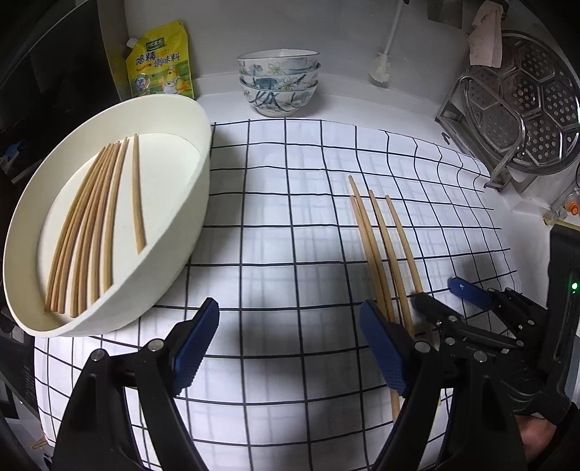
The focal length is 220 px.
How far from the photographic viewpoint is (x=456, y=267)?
207mm

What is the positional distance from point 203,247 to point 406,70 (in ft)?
1.610

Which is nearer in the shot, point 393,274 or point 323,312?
point 323,312

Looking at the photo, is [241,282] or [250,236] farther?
[250,236]

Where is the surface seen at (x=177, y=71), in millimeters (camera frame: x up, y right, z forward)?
(299, -197, 265)

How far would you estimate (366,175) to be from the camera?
255 mm

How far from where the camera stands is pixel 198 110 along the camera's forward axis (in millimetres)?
169

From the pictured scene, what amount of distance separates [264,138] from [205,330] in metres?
0.235

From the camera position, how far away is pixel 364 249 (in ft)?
0.679

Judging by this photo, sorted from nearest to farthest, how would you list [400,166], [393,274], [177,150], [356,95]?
1. [393,274]
2. [177,150]
3. [400,166]
4. [356,95]

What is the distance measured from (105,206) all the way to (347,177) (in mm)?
281

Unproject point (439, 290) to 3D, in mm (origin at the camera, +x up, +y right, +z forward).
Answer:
(-50, 159, 193)

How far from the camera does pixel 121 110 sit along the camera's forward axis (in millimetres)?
193

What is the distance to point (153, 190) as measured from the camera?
191 mm

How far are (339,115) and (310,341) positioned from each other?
34.4 centimetres

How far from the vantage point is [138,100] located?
19.2 cm

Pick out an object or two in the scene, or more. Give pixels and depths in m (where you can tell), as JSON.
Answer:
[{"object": "yellow seasoning pouch", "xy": [160, 62]}, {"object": "perforated steel steamer rack", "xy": [522, 105]}, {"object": "large cream oval dish", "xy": [174, 254], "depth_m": 0.137}]

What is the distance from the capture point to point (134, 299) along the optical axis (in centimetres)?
11.3
